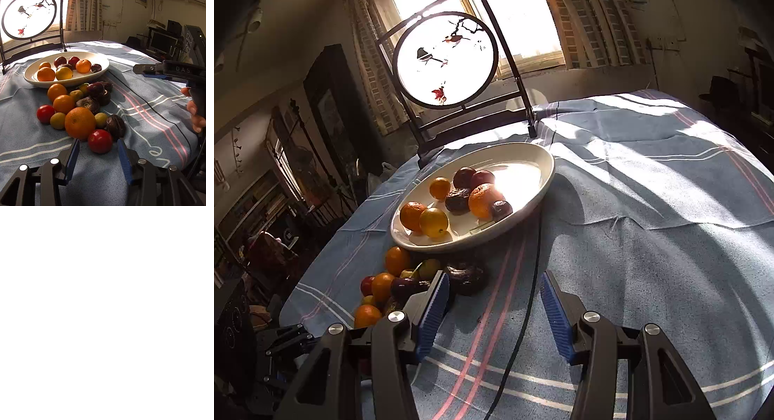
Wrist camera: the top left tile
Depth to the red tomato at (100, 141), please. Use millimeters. Around 120 millimeters.
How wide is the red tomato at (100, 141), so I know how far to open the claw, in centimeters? It's about 2.9 centimeters across.
